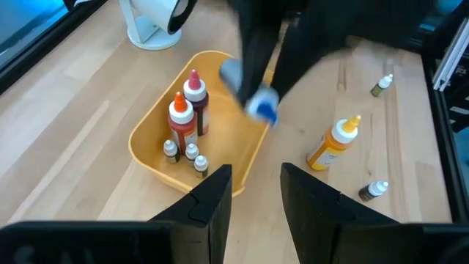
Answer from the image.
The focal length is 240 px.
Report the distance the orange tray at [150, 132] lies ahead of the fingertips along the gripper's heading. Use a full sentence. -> Only counting the approach direction, the orange tray at [150, 132] is forward of the fingertip plane by 18.1 cm.
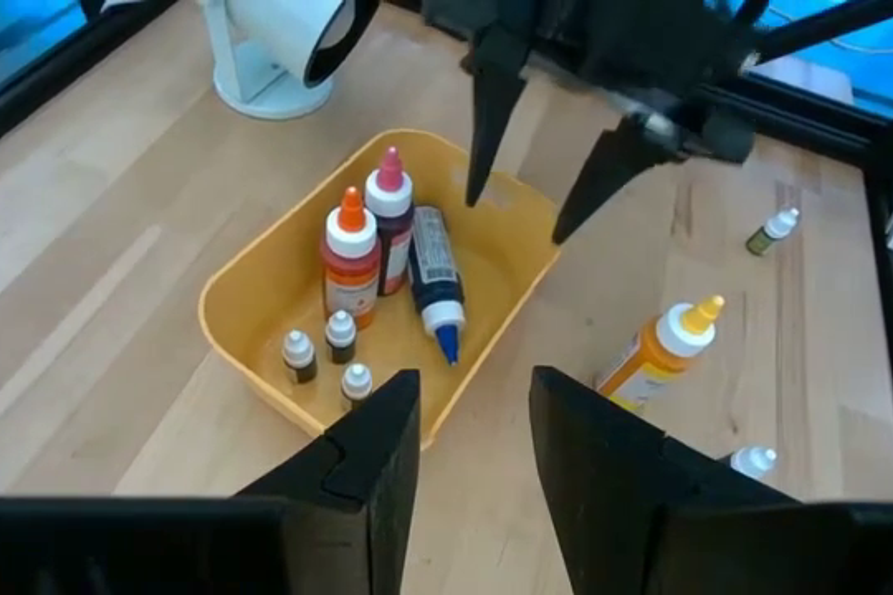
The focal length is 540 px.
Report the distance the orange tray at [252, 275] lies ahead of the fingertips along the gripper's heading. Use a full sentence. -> Only counting the approach direction, the orange tray at [252, 275] is forward of the fingertip plane by 18.4 cm.
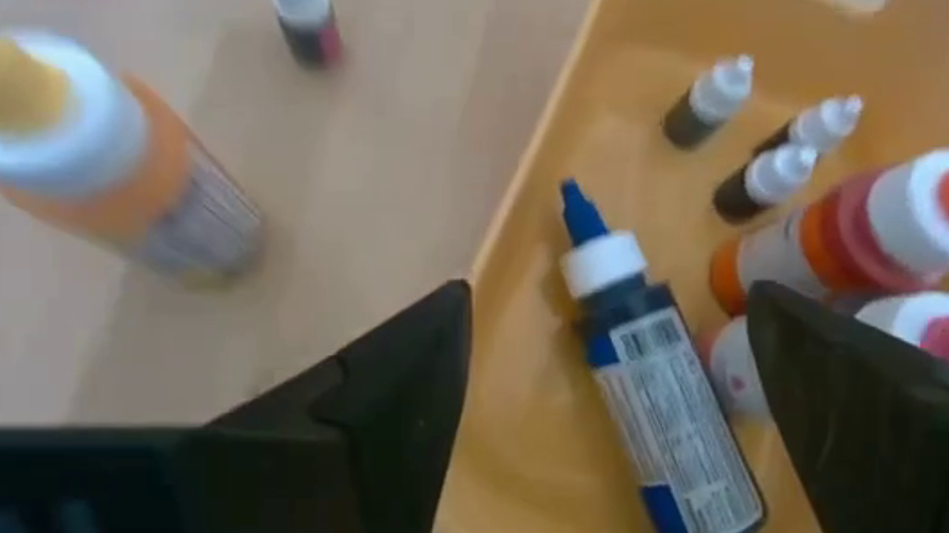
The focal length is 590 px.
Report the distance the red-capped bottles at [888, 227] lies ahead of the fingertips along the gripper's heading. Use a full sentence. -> Only counting the approach direction, the red-capped bottles at [888, 227] is forward of the fingertip plane by 3.6 cm.
